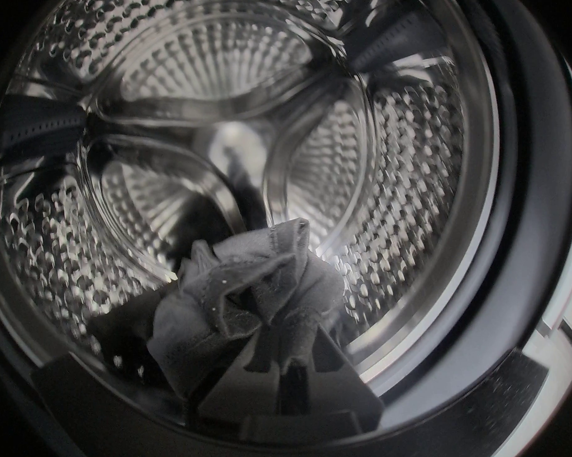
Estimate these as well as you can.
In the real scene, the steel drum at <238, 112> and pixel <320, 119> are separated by 0.12 m, point to point.
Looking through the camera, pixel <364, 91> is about 0.20 m away.
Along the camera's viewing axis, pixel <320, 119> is 0.21 m out.
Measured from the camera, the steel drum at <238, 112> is 0.17 m away.
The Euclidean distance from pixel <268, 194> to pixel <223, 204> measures 0.06 m.
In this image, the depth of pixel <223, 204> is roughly 0.21 m.
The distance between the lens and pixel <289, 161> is 0.22 m.
